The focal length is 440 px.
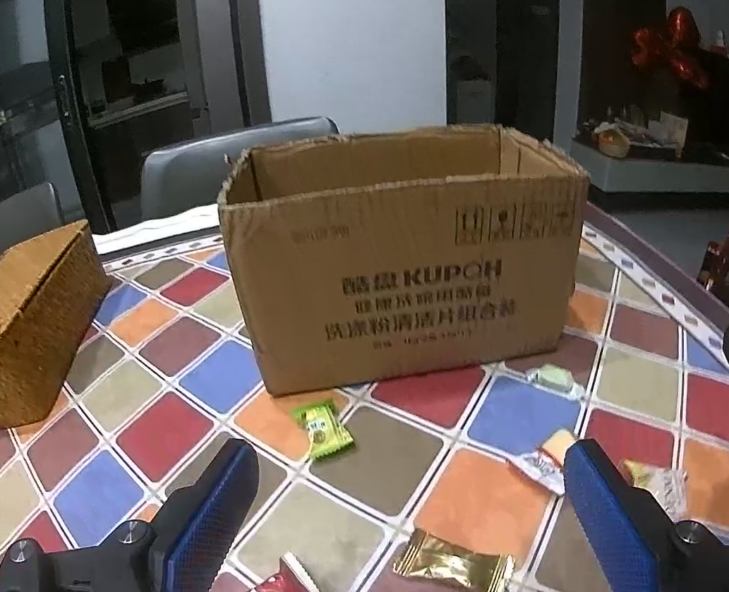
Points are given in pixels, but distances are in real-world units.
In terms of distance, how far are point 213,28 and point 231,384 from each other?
4.660 ft

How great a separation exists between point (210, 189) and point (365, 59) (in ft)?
2.76

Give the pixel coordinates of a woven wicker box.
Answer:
(17, 327)

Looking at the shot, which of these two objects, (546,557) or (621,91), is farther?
(621,91)

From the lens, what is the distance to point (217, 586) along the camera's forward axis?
7.62 inches

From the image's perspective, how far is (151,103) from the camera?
2.80m

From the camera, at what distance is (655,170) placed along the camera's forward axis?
1.99 meters

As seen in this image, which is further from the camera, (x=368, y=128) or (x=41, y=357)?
(x=368, y=128)

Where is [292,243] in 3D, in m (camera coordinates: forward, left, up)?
(0.245, 0.041, 0.030)

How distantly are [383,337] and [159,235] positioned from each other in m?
0.49

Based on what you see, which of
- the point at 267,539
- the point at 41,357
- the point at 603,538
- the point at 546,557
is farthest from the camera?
the point at 41,357

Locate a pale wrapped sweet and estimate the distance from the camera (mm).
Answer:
(550, 378), 290 mm

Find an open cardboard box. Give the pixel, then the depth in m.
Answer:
(409,257), 0.258 m

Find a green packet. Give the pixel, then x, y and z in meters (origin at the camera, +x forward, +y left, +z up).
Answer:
[322, 430], at (0.271, 0.028, -0.086)

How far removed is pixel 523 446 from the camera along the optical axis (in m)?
0.25

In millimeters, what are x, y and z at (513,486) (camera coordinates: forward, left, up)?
(231, -88, -114)

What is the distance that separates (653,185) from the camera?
6.710ft

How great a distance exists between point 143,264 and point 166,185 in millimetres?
216

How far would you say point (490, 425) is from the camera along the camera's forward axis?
0.896 ft

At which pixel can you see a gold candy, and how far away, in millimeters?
[455,565], 190 millimeters

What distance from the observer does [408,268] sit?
0.861 feet

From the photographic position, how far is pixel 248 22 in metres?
1.13
